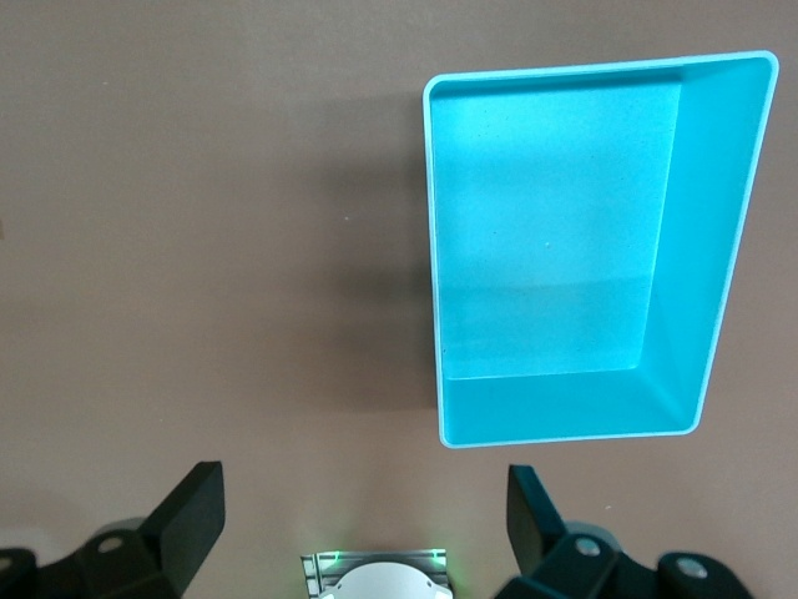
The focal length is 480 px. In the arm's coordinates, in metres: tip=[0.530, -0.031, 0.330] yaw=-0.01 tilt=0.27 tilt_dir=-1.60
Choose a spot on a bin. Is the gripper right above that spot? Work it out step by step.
Bin: pixel (717, 248)
Where the gripper would land: (388, 235)
Error right in the image: about 0.268 m
Error up in the image: about 0.009 m (measured parallel to the ground, though from here the point appears below the landing spot)
Image right, in the arm's axes = (cos(yaw), sin(yaw)) = (cos(-0.01), sin(-0.01)) = (1.000, -0.010)
Image up, in the arm's axes = (-sin(yaw), cos(yaw)) = (0.010, 1.000)
Move = error right * image right + error up * image up = 0.268 * (1.000, -0.010) + 0.009 * (0.010, 1.000) = (0.268, 0.006) m
Target = tip + move = (0.530, -0.031) + (0.268, 0.006) = (0.798, -0.025) m
Length of the move = sqrt(0.268^2 + 0.006^2) = 0.268 m
Lined up (within 0.02 m)? 0.268 >= 0.02, so no
